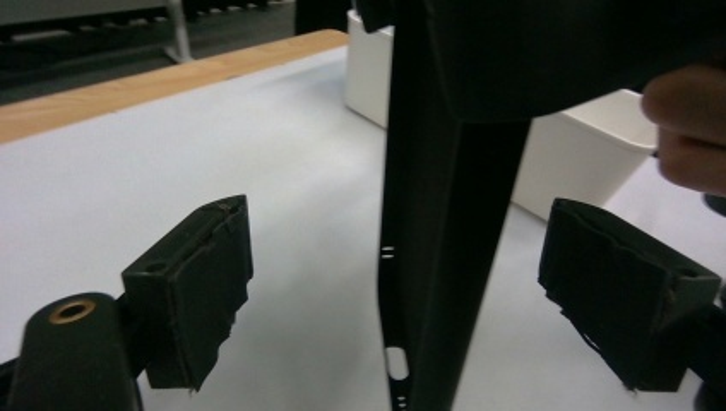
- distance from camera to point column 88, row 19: 167.5cm
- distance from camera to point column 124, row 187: 27.5cm
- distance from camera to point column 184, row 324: 6.7cm
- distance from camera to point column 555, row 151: 28.1cm
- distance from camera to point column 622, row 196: 36.8cm
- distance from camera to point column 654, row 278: 6.8cm
